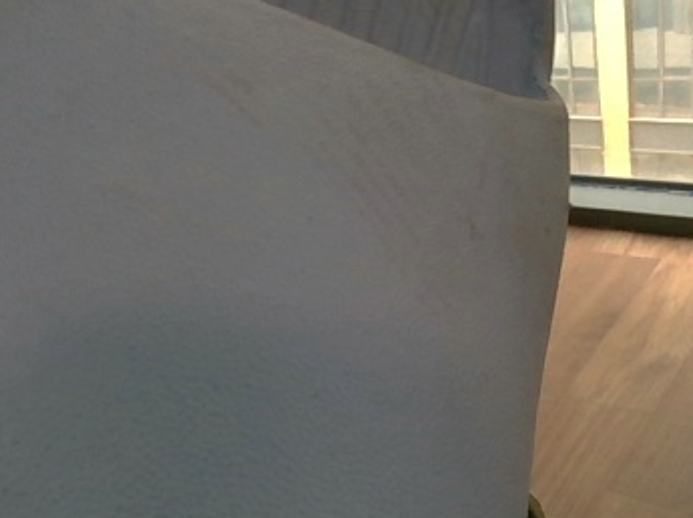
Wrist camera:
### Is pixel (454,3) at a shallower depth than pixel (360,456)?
no

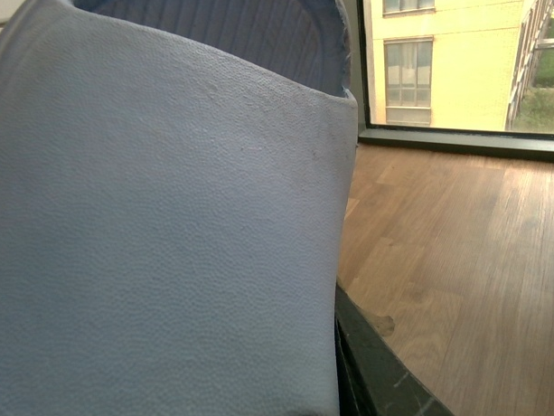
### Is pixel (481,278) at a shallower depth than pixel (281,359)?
no

